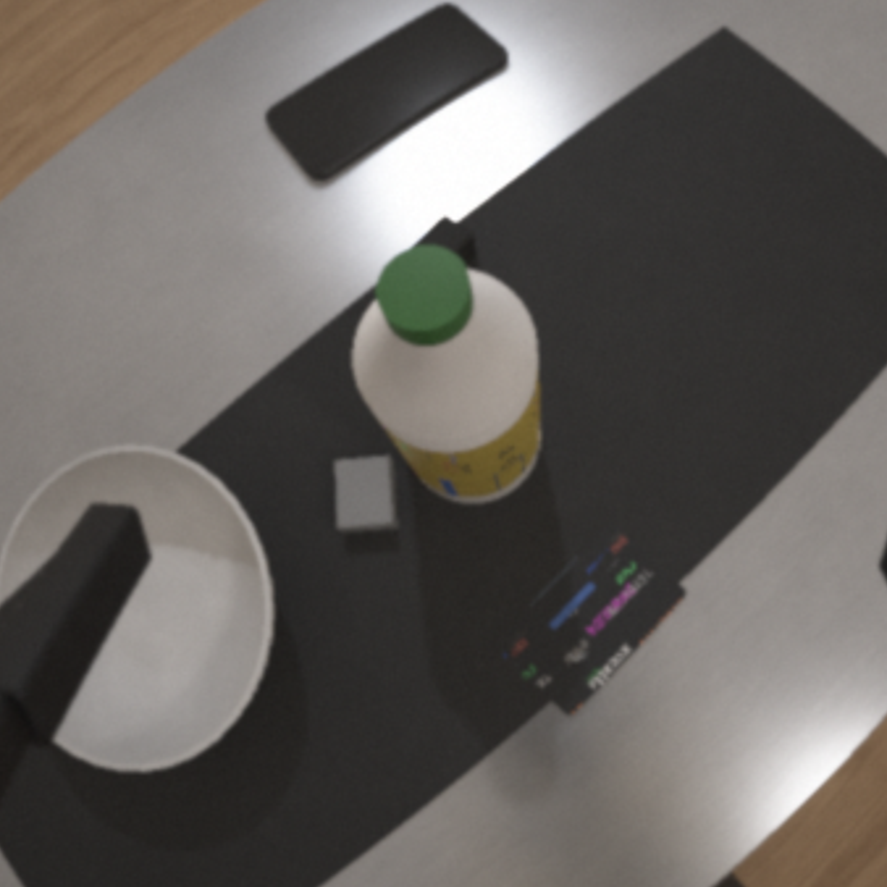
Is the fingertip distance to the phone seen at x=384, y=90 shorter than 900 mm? yes
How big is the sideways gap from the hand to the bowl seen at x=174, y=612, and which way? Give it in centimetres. left: 18.2 cm
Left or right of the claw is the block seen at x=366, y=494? left
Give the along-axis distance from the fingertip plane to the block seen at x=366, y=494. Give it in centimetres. roughly 23.7 cm
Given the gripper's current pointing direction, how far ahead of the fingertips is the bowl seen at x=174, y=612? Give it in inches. roughly 7.9 in
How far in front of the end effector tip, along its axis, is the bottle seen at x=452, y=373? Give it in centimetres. roughly 15.4 cm
